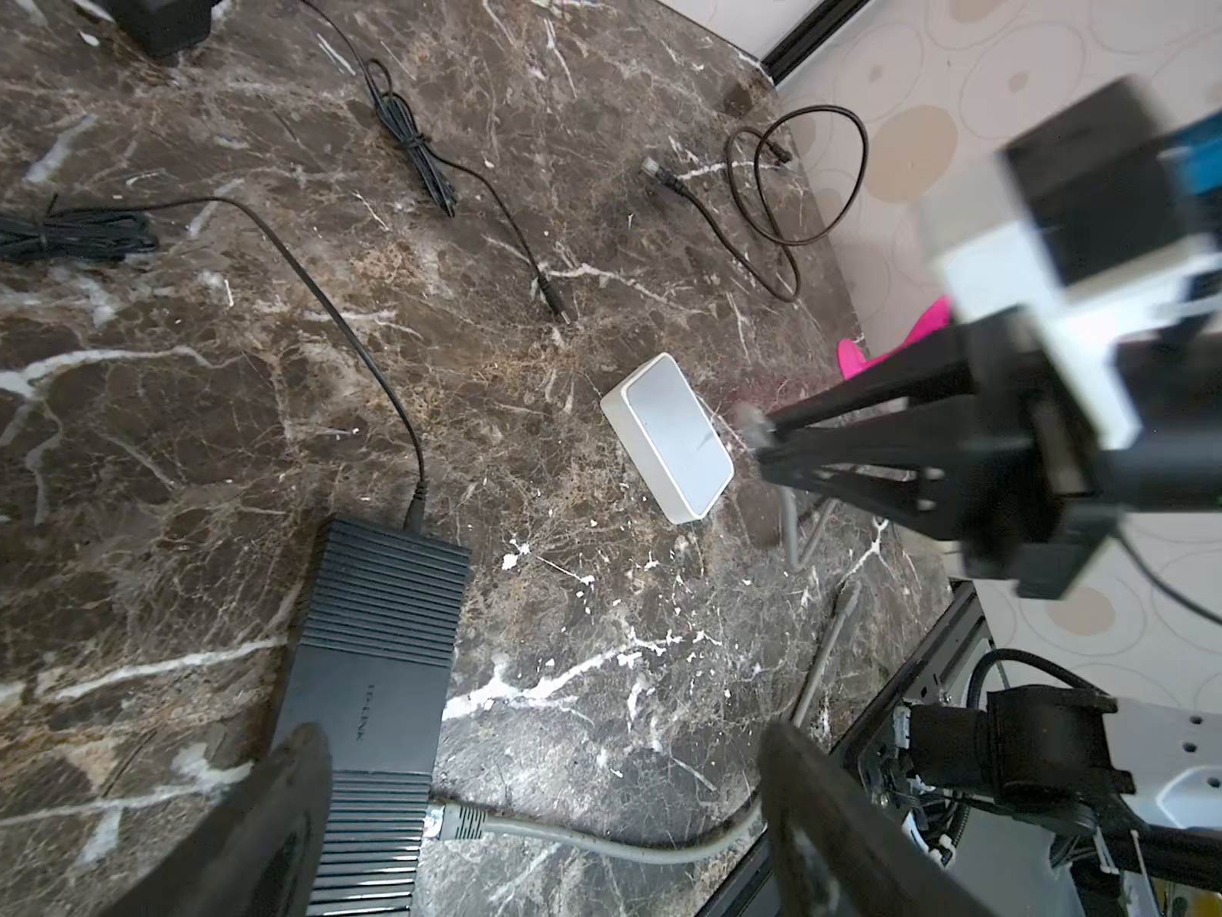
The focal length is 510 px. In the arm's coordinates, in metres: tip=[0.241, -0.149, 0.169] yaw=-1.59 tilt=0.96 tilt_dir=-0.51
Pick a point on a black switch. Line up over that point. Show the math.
Black switch: at (376, 658)
Where the gripper would land: (343, 702)
Error right in the image ≈ 0.012 m
Error up in the image ≈ 0.015 m
Image right, in the arm's axes = (cos(yaw), sin(yaw)) = (cos(-1.59), sin(-1.59)) = (-0.019, -1.000)
Image up, in the arm's axes = (-sin(yaw), cos(yaw)) = (1.000, -0.019)
Move = error right · image right + error up · image up = 0.012 · (-0.019, -1.000) + 0.015 · (1.000, -0.019) = (0.015, -0.012) m
New position = tip + move = (0.241, -0.149) + (0.015, -0.012) = (0.256, -0.161) m
Length of the move = √(0.015² + (-0.012)²) = 0.019 m
Lined up to begin with (within 0.02 m)? 0.019 < 0.02, so yes
